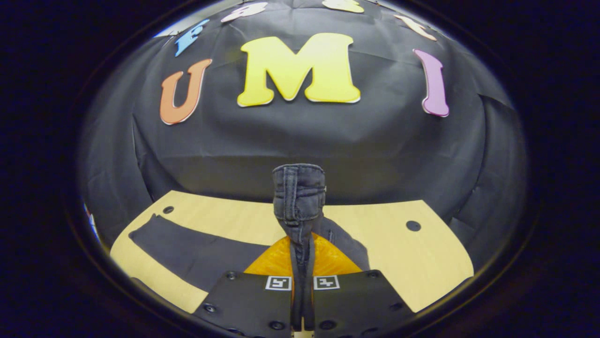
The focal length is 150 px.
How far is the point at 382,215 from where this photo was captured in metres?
0.386

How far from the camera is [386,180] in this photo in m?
0.468

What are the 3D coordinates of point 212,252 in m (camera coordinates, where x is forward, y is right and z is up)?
(0.263, -0.211, -0.215)

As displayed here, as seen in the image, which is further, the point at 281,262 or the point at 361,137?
the point at 361,137

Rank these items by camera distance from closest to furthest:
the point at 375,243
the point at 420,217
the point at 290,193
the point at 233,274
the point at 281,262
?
the point at 233,274
the point at 281,262
the point at 290,193
the point at 375,243
the point at 420,217

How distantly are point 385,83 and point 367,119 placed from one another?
0.493 ft

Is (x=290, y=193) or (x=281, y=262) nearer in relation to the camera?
(x=281, y=262)

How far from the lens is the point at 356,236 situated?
32.0 centimetres

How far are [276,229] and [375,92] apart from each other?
514 mm

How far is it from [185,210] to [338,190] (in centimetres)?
55.7

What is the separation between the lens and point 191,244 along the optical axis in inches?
10.79

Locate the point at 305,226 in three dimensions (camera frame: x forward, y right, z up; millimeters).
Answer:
(119, 4, -51)

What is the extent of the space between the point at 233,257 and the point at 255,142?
0.360m

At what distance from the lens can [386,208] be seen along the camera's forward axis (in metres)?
0.418

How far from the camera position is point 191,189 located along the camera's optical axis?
1.783 ft

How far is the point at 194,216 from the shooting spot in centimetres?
38.8

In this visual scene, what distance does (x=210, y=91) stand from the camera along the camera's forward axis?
379 millimetres
